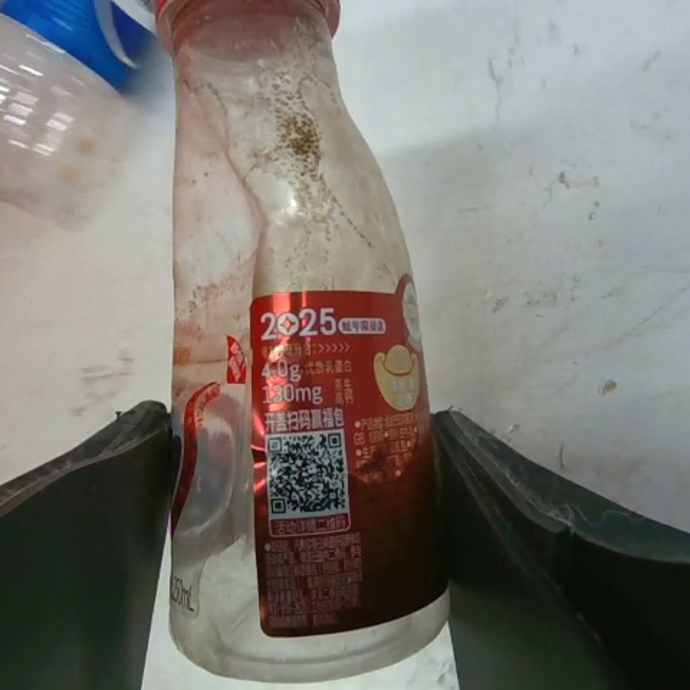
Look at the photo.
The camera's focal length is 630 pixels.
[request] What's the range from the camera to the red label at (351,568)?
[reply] Approximately 104 mm.
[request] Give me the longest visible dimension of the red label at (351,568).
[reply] Approximately 57 mm.
